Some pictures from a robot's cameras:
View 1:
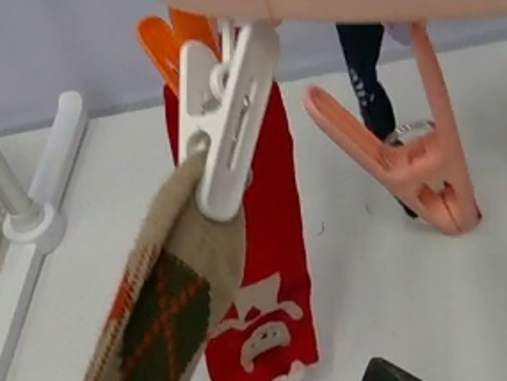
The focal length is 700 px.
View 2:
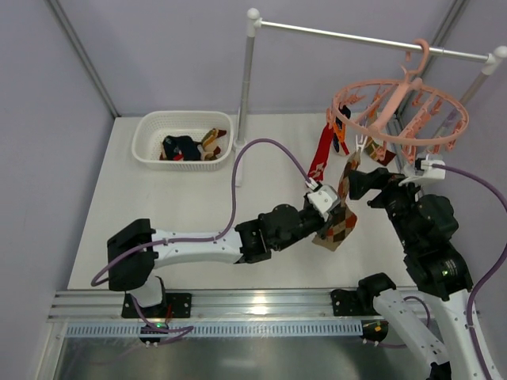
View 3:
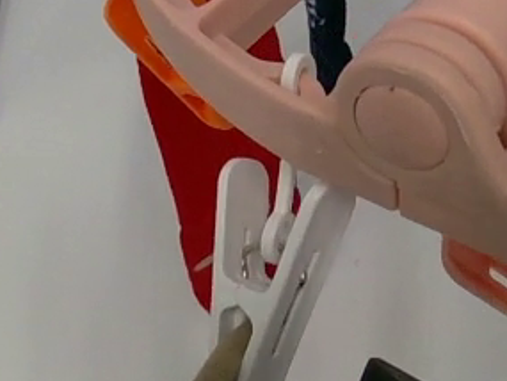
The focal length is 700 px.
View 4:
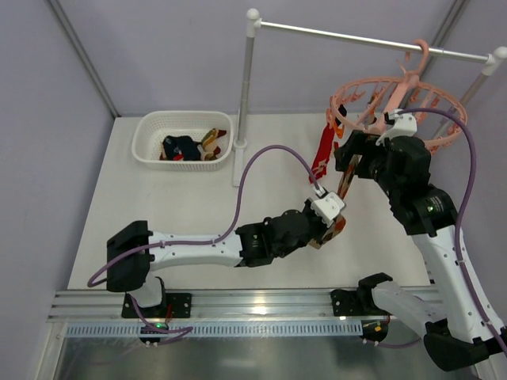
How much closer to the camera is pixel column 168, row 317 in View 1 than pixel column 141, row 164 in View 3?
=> 381mm
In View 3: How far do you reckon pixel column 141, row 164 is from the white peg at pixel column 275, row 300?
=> Approximately 439mm
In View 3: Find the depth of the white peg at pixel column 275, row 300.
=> Approximately 133mm
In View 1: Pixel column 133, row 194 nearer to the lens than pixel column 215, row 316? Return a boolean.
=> False
